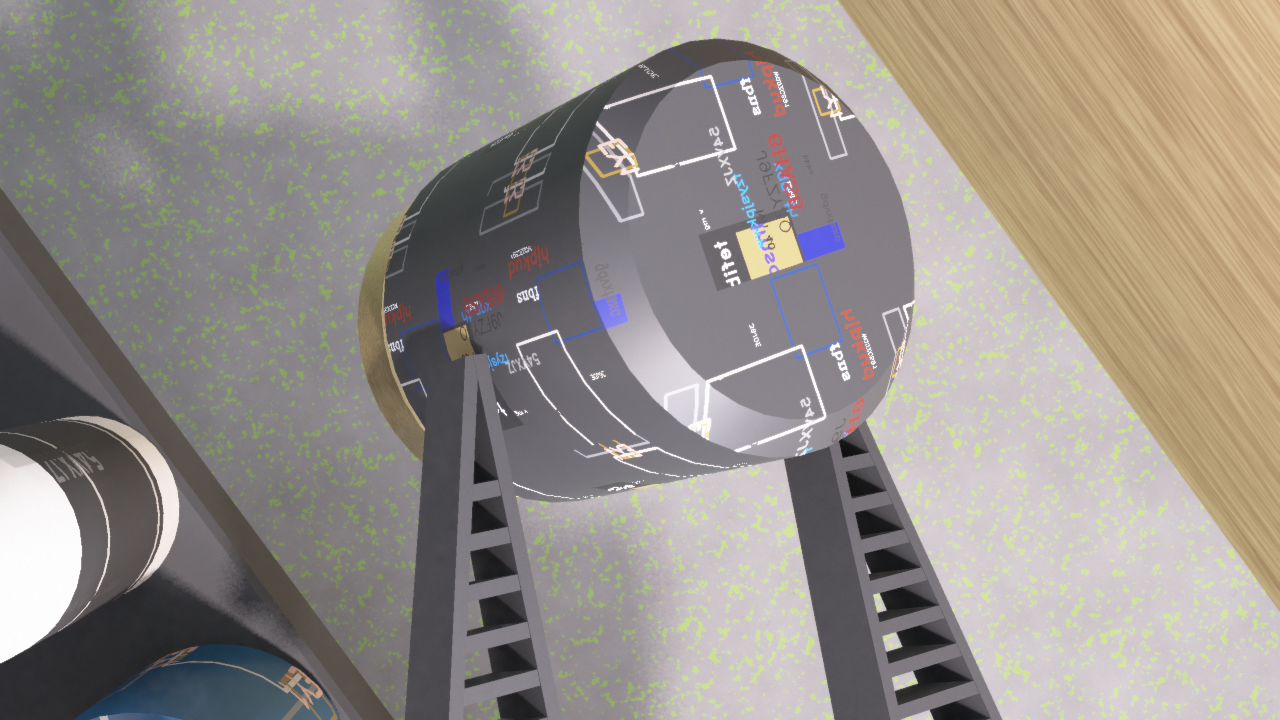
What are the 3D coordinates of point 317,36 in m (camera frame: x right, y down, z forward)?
(-0.201, -0.202, 1.115)

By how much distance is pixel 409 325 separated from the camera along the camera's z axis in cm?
35.2

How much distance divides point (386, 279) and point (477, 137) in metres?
0.767

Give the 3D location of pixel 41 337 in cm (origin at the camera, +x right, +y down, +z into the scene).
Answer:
(-15.0, -0.6, 44.9)

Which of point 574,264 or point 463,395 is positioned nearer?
point 574,264

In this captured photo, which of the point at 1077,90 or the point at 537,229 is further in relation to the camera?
the point at 1077,90

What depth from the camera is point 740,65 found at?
323 mm

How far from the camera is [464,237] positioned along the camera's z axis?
1.104ft

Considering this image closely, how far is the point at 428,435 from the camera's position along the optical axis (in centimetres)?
33.5

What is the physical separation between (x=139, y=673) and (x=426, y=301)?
0.144 m

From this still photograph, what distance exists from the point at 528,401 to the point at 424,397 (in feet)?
0.109

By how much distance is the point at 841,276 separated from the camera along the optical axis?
12.92 inches

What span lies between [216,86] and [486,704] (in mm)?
423

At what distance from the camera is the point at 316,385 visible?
1.121m

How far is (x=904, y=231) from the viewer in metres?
0.340

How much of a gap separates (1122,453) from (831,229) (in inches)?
33.15

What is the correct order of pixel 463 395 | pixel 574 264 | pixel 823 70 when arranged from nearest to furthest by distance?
pixel 574 264 < pixel 463 395 < pixel 823 70

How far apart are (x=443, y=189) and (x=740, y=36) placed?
30.81 inches

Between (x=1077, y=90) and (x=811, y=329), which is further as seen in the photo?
(x=1077, y=90)

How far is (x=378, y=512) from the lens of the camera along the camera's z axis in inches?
44.25

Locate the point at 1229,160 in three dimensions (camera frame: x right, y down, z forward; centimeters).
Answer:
(22.2, -7.5, 67.3)

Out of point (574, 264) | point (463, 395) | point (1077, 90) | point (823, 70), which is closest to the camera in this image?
point (574, 264)

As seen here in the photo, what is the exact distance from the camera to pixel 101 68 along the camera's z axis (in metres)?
1.115
